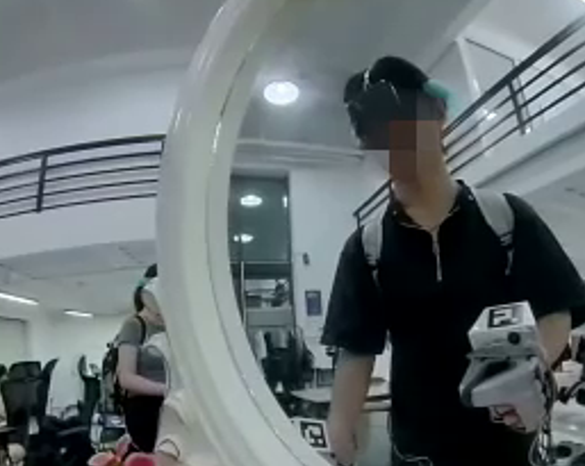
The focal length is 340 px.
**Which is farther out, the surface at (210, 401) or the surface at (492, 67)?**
the surface at (492, 67)

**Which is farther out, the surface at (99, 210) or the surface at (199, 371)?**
the surface at (99, 210)

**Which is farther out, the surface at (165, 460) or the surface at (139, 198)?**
the surface at (139, 198)

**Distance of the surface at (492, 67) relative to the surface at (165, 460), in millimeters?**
roughly 4990 mm

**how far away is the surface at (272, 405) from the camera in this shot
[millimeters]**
roughly 301 mm

